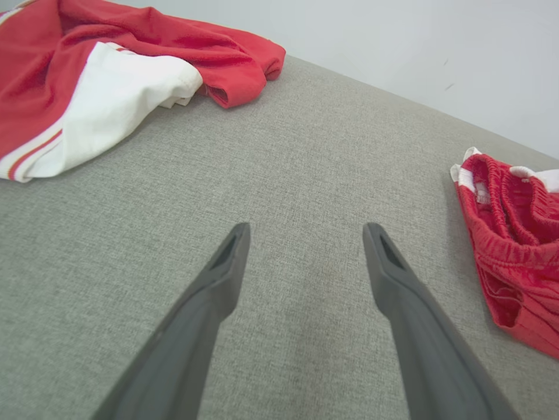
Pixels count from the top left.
As for the point at (215, 294) and the small pale tag seen at (481, 192), the farther away is the small pale tag seen at (481, 192).
Measured in 3D, the distance from the small pale tag seen at (481, 192) to the point at (207, 185) is 7.7 inches.
The point at (547, 254) appears at a camera distance of 5.6 inches.
As for the point at (91, 217) and the point at (207, 185), the farther away is the point at (207, 185).
